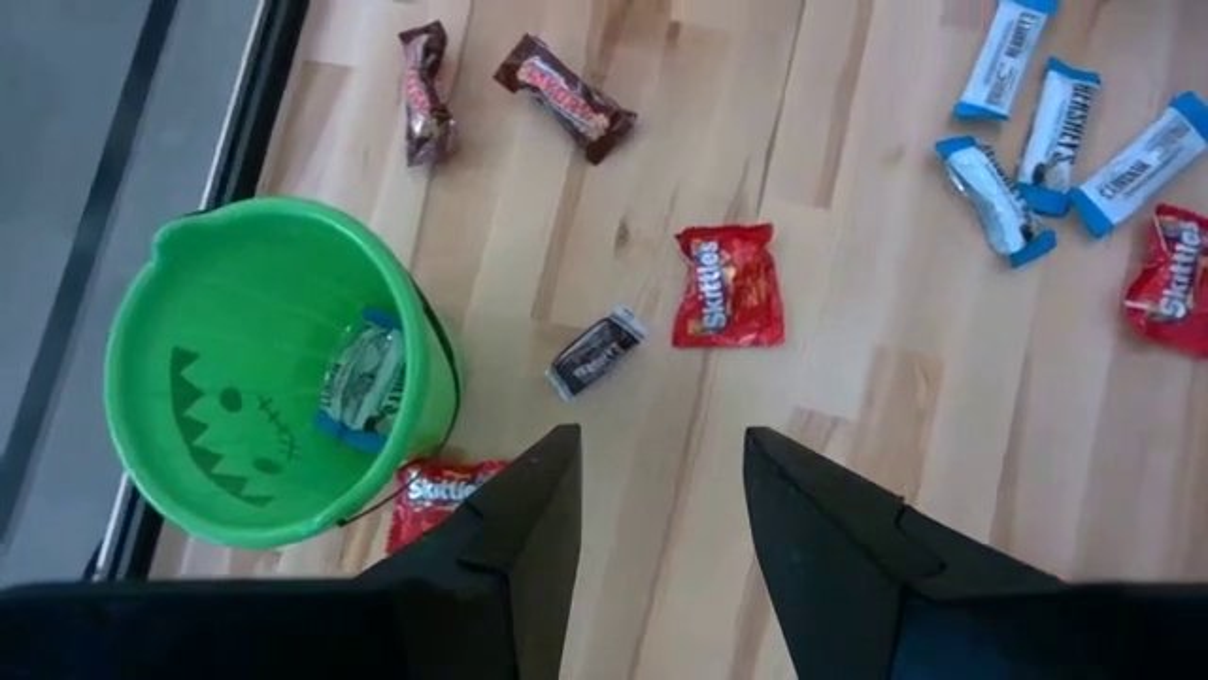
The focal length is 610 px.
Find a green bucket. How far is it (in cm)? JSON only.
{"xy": [210, 305], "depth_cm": 33.4}
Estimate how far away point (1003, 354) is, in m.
0.37
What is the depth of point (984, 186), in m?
0.36
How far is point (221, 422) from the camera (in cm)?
34.5
